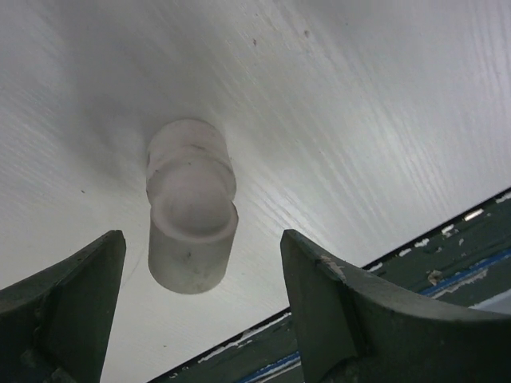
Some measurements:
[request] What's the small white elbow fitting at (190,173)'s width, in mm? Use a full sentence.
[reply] The real-world width of the small white elbow fitting at (190,173) is close to 32 millimeters.
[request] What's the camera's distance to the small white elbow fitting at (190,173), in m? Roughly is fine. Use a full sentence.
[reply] Seen from the camera, the small white elbow fitting at (190,173) lies at a depth of 0.13 meters.
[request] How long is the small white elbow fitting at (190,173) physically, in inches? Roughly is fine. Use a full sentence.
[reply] The estimate for the length of the small white elbow fitting at (190,173) is 3 inches.
